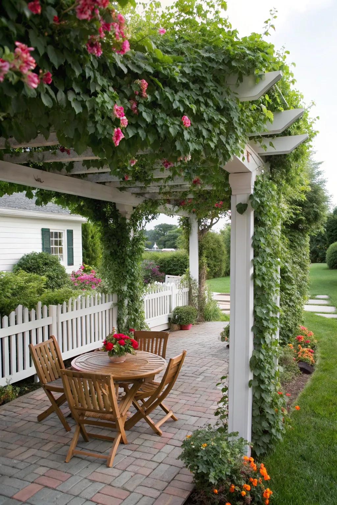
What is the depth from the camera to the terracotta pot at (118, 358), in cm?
435.9
